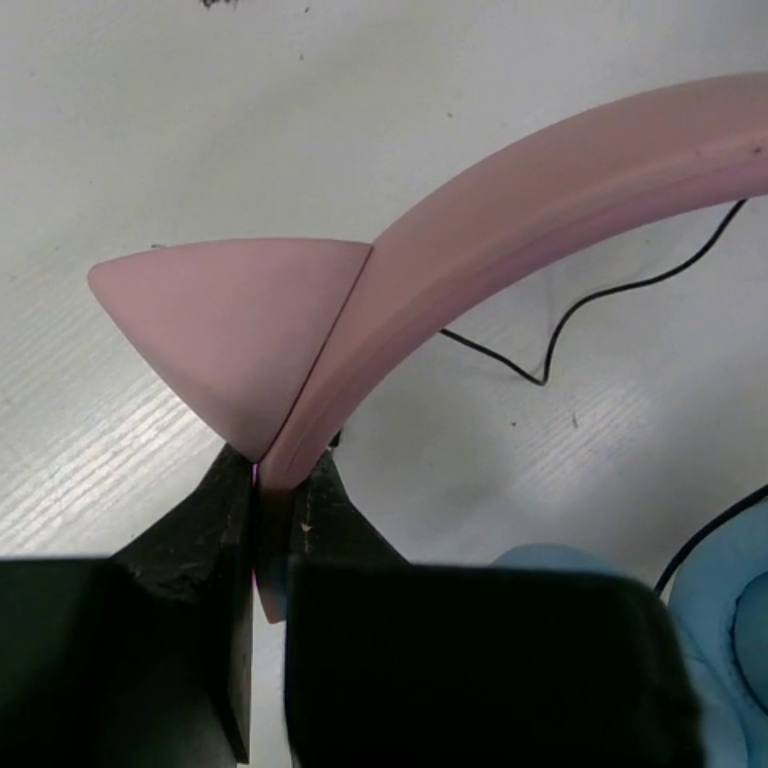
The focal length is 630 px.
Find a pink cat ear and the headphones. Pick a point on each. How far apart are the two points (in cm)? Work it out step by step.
Pink cat ear: at (231, 319), depth ~ 11.2 cm
Headphones: at (272, 332), depth ~ 11.0 cm
Difference in the image plane ~ 0.8 cm
Depth difference = 11.2 - 11.0 = 0.2 cm
Distance = sqrt(difference in the image plane**2 + depth difference**2) = sqrt(0.8**2 + 0.2**2) = 0.8 cm
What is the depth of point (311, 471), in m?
0.121
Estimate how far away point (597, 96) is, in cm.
31.8
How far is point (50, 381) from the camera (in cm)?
30.1
